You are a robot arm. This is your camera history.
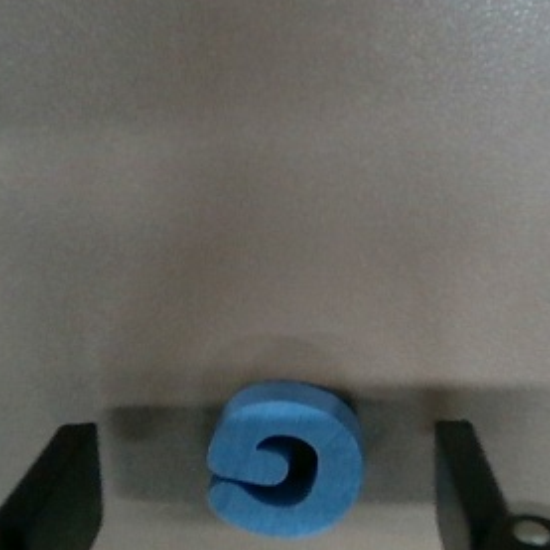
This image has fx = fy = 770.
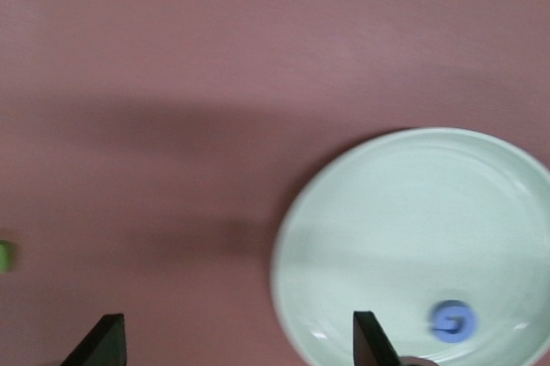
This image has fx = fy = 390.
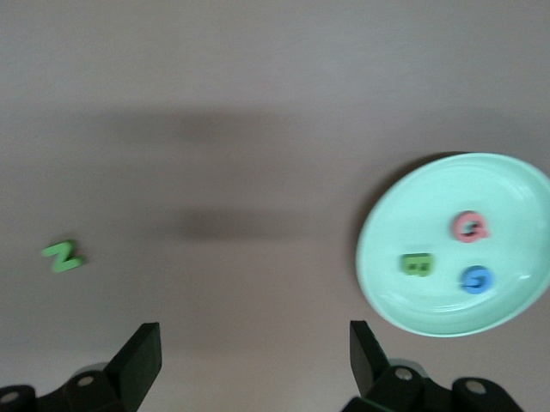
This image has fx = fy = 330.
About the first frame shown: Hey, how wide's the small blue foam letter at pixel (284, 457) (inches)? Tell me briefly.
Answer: Approximately 1 inch.
